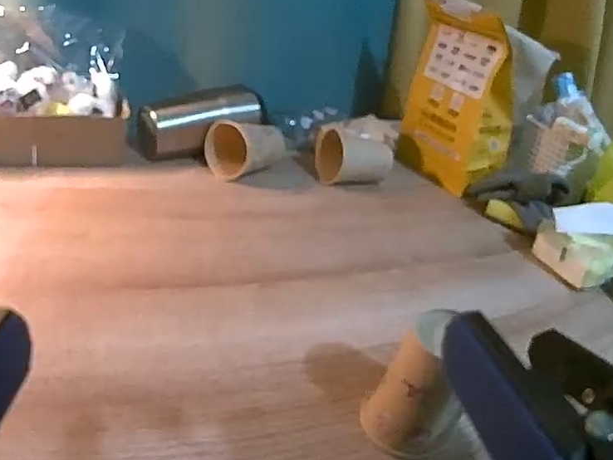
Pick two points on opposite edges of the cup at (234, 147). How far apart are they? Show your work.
Real size ≈ 10.1 cm
Edges: (205, 159), (279, 129)
Size in the image = sqrt((279 - 205)^2 + (159 - 129)^2) = 80 px
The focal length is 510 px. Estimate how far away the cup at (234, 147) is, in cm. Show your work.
Distance = focal length * real size / size in the image = 510 * 10.1 / 80 = 64.4 cm
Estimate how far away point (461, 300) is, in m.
0.45
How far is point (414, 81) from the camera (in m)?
0.73
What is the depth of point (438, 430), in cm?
27.2
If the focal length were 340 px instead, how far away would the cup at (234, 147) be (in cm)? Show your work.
Distance = focal length * real size / size in the image = 340 * 10.1 / 80 = 42.9 cm
